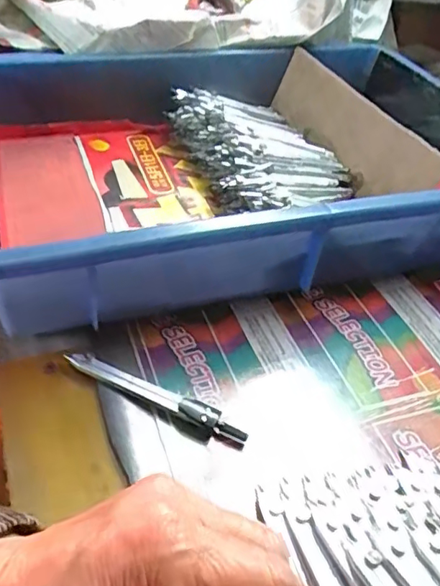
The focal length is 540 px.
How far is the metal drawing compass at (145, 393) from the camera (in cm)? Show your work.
Edges: (69, 353), (248, 439)
True size ≈ 11.6 cm
Apparent size = √((248 - 69)² + (439 - 353)²) = 199 px
Depth = focal length × true size / apparent size = 540 × 11.6 / 199 = 31.5 cm
